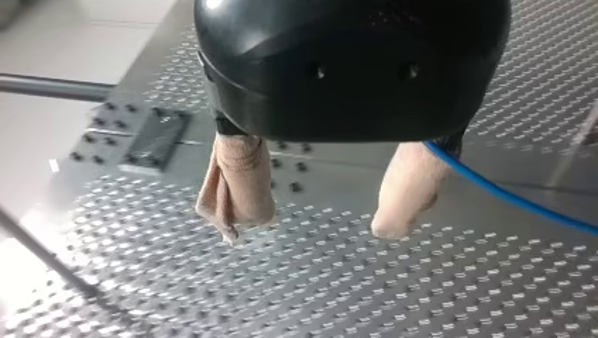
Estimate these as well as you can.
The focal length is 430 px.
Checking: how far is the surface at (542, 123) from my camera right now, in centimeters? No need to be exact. The camera is 50 centimeters from the surface at (542, 123).
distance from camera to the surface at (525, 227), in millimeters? 421 millimeters.
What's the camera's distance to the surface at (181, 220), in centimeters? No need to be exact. About 45 centimeters from the camera.
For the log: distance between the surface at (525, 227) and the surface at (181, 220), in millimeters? It's about 348 millimeters.
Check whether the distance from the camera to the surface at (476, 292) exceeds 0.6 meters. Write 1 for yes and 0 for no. 0
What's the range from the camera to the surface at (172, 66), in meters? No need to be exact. The depth is 0.62 meters.
